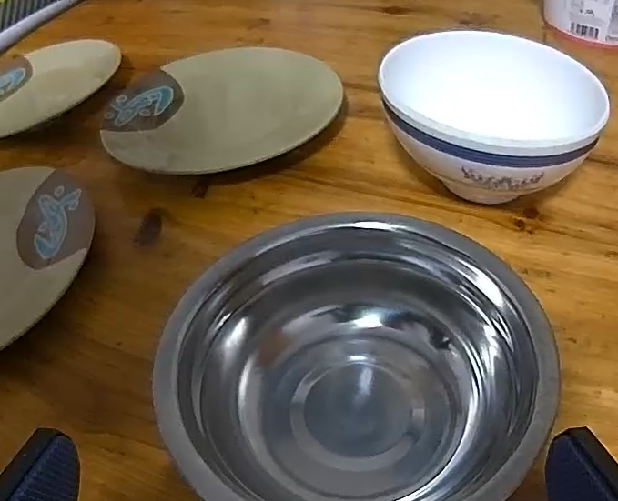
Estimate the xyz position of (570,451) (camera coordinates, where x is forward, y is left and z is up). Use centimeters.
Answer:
(9.2, -4.9, -3.7)

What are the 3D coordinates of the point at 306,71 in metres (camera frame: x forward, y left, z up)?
(0.352, 0.002, 0.117)

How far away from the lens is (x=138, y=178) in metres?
0.314

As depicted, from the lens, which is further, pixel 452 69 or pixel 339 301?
pixel 452 69

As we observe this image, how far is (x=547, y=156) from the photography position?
0.214 meters

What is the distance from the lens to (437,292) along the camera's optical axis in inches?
8.06

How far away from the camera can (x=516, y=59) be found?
0.901ft

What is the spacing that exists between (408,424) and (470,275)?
5.8 cm

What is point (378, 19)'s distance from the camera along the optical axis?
453mm

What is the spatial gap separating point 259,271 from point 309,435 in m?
0.062

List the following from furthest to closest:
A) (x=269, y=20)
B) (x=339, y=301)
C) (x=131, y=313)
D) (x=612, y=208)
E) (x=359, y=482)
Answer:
(x=269, y=20), (x=612, y=208), (x=131, y=313), (x=339, y=301), (x=359, y=482)

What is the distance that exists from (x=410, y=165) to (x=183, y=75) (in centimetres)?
17.5

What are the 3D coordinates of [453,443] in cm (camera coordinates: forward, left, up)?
(18.2, -5.1, -6.7)

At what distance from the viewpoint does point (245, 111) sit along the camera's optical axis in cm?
34.0

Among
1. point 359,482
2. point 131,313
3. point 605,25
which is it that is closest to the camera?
point 359,482

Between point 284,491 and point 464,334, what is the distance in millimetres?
85

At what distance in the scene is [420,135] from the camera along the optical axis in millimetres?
231

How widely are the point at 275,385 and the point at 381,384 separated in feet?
0.129

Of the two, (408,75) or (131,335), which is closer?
(131,335)

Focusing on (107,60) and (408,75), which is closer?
(408,75)

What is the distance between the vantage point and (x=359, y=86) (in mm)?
367

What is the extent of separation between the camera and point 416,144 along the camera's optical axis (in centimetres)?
23.9

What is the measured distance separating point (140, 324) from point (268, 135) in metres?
0.133
